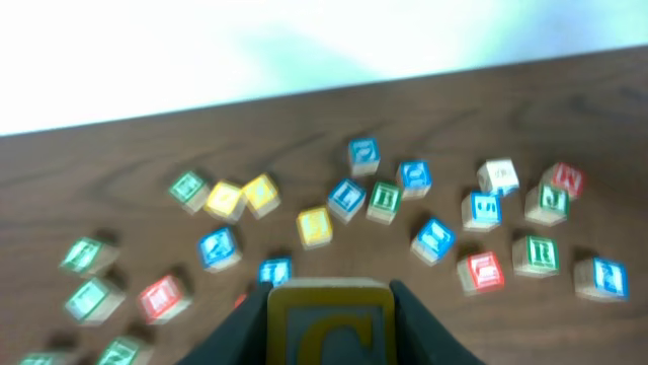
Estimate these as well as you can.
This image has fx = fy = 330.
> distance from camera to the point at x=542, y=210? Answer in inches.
approximately 13.7 inches
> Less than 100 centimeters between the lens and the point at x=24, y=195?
yep
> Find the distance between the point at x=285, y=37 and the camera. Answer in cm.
approximately 36.1 centimeters
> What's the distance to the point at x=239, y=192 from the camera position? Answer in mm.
approximately 358 millimeters
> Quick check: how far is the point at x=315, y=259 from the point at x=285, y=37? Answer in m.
approximately 0.245 meters
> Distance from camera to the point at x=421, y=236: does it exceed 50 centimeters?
nope
